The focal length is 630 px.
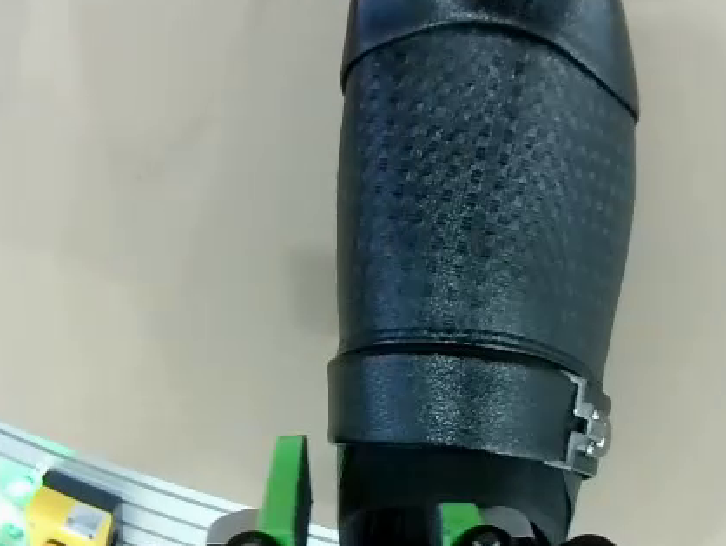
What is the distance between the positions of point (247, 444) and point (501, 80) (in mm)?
196

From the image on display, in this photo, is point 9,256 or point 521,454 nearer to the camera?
point 521,454

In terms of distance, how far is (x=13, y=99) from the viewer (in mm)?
217

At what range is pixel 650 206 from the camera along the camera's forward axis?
0.653 feet

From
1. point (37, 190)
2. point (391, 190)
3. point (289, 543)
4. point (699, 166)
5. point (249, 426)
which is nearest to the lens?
point (289, 543)

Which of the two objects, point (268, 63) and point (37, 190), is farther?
point (37, 190)

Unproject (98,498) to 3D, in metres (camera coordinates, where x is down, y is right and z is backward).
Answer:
(0.196, -0.233, -0.499)

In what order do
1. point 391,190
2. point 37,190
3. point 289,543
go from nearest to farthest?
point 289,543, point 391,190, point 37,190

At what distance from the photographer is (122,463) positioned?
29.2 cm

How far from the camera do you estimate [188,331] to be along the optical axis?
250 millimetres

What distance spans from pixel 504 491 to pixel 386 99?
90 millimetres

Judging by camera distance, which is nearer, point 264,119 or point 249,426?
point 264,119

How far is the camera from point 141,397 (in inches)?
10.61

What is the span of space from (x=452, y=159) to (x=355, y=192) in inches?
0.90

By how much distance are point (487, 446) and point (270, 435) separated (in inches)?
6.34

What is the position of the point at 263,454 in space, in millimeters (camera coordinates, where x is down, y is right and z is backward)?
(81, -45, -273)

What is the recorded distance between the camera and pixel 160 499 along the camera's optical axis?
49.9 cm

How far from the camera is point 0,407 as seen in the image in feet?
0.955

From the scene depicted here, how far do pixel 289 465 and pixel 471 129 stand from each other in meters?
0.083

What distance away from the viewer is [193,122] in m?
0.211

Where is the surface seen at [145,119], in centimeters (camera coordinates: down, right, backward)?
(-5.5, -7.7, -21.3)

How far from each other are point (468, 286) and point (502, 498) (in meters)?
0.045

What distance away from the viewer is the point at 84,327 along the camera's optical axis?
0.847 feet
